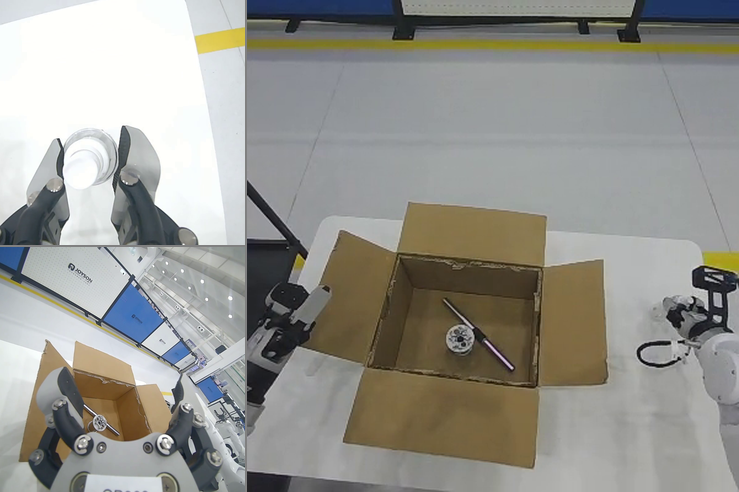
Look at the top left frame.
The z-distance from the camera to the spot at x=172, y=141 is 0.212 meters.
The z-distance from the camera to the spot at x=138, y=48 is 0.234 meters.
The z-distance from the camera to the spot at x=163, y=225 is 0.077 meters.
